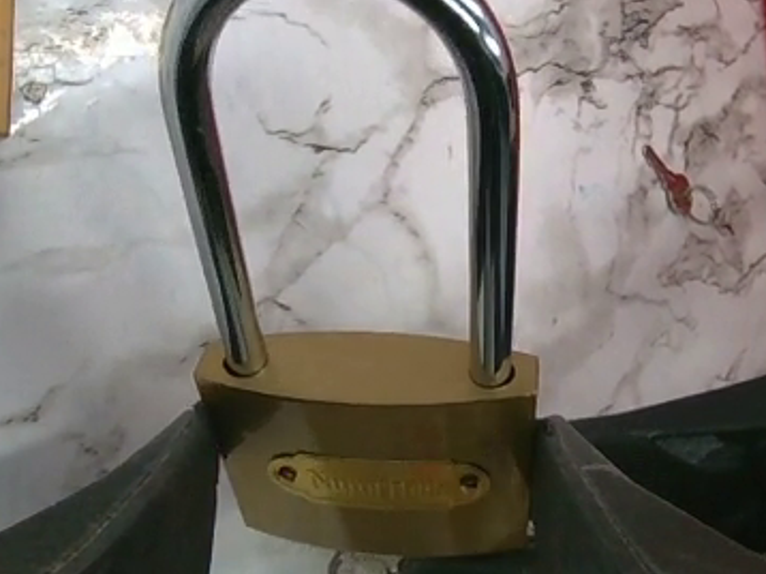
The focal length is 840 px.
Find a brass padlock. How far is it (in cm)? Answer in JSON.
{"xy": [369, 440], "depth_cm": 13.9}
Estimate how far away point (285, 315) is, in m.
0.196
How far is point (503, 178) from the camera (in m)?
0.108
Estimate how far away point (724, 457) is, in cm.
17.0
